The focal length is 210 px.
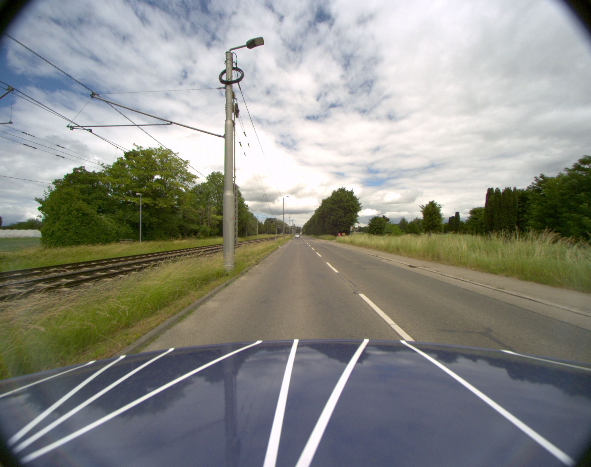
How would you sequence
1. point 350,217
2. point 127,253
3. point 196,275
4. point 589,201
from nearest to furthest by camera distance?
point 196,275 < point 589,201 < point 127,253 < point 350,217

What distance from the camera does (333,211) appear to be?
173ft

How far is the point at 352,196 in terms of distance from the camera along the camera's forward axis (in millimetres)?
52128

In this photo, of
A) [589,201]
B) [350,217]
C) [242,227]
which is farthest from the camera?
[242,227]

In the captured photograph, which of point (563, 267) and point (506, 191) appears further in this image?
point (506, 191)

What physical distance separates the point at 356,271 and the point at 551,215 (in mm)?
11829

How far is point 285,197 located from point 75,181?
2995 cm

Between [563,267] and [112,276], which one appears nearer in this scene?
[563,267]

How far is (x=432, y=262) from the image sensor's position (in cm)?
1067

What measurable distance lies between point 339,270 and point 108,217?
3177 cm

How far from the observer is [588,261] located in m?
6.68

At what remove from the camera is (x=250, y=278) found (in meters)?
8.07

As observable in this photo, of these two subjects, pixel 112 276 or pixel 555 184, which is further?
pixel 555 184

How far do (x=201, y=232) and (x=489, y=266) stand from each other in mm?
50784

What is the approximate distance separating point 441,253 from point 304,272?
7276 millimetres

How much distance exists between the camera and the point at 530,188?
1339cm

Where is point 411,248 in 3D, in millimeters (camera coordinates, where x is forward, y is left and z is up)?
(13716, -7601, -811)

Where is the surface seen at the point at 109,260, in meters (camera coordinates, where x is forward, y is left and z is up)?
(16.04, 14.49, -1.87)

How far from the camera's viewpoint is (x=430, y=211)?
2328 centimetres

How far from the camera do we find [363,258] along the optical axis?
13780mm

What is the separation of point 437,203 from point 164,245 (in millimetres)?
33257

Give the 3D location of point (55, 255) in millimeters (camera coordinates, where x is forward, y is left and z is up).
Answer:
(13803, 16019, -1302)

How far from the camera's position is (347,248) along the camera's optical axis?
72.3ft
